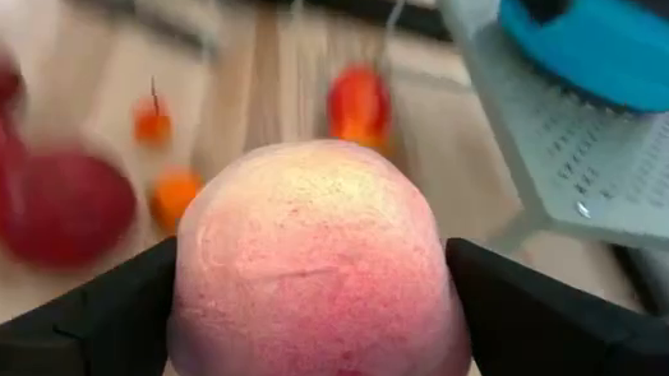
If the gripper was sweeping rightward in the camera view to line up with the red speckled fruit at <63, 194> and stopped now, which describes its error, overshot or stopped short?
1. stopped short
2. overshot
2. overshot
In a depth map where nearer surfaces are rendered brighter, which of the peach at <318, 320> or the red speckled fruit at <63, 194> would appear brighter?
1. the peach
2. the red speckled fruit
1. the peach
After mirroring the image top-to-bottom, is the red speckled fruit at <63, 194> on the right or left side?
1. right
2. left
2. left
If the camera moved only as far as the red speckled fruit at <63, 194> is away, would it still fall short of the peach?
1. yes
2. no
2. no
